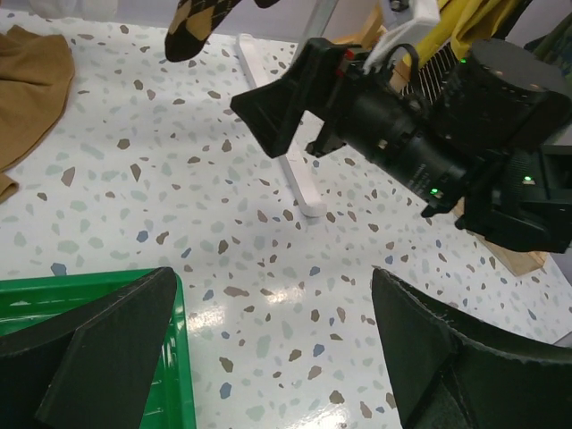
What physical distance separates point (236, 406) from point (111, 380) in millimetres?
311

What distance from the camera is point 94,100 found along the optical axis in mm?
468

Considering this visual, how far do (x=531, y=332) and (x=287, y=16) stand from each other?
0.737 metres

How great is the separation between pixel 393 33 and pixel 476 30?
12.83 inches

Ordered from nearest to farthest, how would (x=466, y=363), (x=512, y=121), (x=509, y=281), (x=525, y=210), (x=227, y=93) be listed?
(x=466, y=363), (x=512, y=121), (x=525, y=210), (x=227, y=93), (x=509, y=281)

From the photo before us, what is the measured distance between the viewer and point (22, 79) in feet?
1.400

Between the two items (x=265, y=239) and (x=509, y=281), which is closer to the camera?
(x=265, y=239)

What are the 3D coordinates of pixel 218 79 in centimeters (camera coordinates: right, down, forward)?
(-12.2, -22.9, 57.9)

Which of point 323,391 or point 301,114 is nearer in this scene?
point 301,114

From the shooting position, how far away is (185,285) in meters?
0.401

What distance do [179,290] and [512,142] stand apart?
30.1 cm

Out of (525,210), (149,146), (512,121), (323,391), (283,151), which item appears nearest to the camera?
(512,121)

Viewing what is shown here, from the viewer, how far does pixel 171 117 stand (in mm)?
505

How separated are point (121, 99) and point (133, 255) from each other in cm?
23.5

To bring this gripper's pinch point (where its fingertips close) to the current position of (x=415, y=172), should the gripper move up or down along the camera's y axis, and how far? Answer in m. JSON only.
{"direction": "up", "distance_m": 0.058}

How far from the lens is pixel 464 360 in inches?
2.79

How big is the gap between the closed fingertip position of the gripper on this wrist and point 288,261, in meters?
0.323

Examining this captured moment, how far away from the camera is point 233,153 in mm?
518

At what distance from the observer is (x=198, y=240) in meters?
0.433

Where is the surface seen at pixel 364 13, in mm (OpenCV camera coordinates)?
(155, -435, 738)

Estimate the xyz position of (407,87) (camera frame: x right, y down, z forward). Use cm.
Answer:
(22.9, -25.7, 68.4)

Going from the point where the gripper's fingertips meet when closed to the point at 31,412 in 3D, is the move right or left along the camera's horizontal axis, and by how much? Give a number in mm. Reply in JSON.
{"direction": "left", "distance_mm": 41}

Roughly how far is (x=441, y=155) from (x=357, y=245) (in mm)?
287

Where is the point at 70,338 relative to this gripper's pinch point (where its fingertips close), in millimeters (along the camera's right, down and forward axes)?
(-41, 3, -71)

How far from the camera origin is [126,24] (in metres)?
0.557

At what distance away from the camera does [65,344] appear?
7.5cm

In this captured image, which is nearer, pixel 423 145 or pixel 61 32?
pixel 423 145
